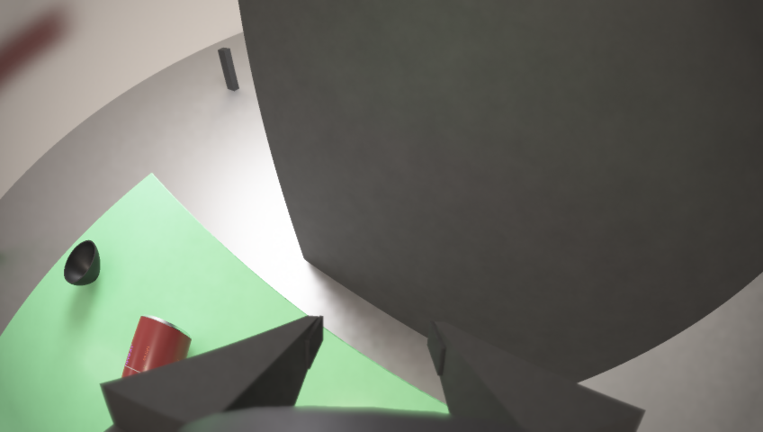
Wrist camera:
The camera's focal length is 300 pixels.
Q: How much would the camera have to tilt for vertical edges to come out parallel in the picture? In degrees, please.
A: 50°
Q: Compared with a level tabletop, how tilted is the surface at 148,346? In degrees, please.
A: 17°
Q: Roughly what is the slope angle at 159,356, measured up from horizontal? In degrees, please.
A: 44°
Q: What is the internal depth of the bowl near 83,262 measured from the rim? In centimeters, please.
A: 4 cm
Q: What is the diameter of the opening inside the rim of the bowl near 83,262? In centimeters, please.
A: 8 cm
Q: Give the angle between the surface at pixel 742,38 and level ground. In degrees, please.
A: 90°
